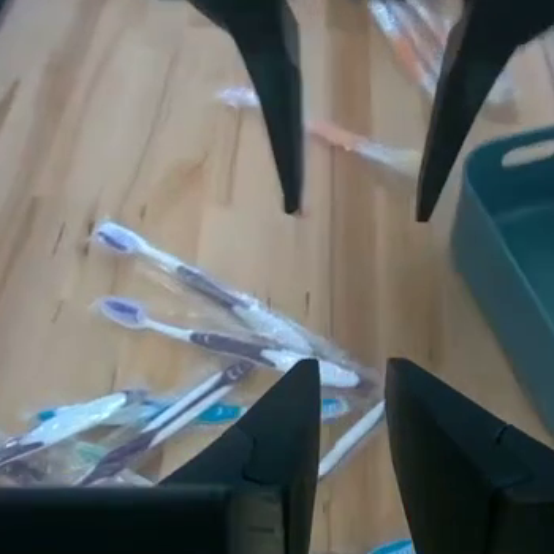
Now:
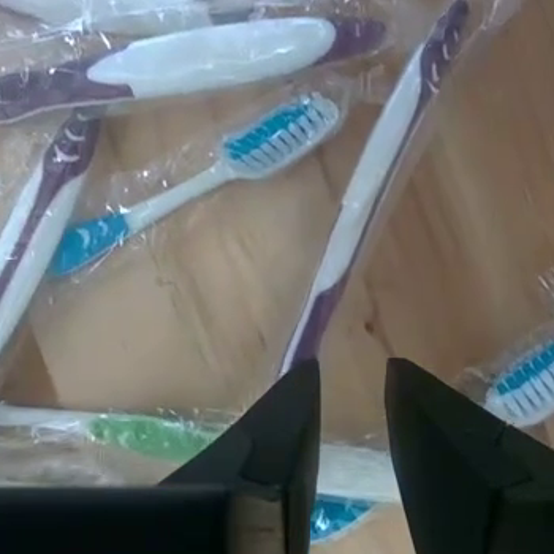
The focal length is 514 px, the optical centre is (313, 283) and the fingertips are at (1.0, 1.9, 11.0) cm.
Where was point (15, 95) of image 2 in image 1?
[223, 343]
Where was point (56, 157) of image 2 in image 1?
[228, 374]
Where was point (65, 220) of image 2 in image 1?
[217, 400]
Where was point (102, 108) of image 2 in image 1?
[257, 366]
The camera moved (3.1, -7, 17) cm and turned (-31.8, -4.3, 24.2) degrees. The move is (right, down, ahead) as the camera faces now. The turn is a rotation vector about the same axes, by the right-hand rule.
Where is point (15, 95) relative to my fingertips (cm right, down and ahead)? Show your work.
In image 1: (223, 343)
Lens distortion: small
Corrected for the turn = (223, 343) rotated by (31.8, 4.3, -24.2) degrees = (228, 80)
Disparity in x = 228 - 15 = 213 px
Pixels from centre = 228 - 313 = -85 px
Depth = (focal length * move right - pixels from centre * move ahead) / disparity = (514 * 3.1 - (-85) * 17) / 213 = (1593.4 - (-1445)) / 213 = 3038.4 / 213 = 14.3 cm
Right of the camera ~ -8.5 cm
Down from the camera ~ -5.2 cm
From the fingertips = (right, down, depth) - fingertips = (-8.5, -5.2, 14.3) - (1.0, 1.9, 11.0) = (-9.5, -7.1, 3.3) cm
Between the fingers? no
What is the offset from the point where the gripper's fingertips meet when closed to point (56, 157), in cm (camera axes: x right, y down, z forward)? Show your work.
In image 1: (228, 374)
Lens distortion: small
Corrected for the turn = (228, 374) rotated by (31.8, 4.3, -24.2) degrees = (248, 108)
Disparity in x = 248 - 56 = 192 px
Pixels from centre = 248 - 313 = -65 px
Depth = (focal length * move right - pixels from centre * move ahead) / disparity = (514 * 3.1 - (-65) * 17) / 192 = (1593.4 - (-1105)) / 192 = 2698.4 / 192 = 14.1 cm
Right of the camera = (x - centre x) * depth / focal length = (56 - 313) * 14.1 / 514 = -7.0 cm
Down from the camera = (y - centre y) * depth / focal length = (157 - 283) * 14.1 / 514 = -3.5 cm
From the fingertips = (right, down, depth) - fingertips = (-7.0, -3.5, 14.1) - (1.0, 1.9, 11.0) = (-8.0, -5.4, 3.1) cm
Between the fingers? no
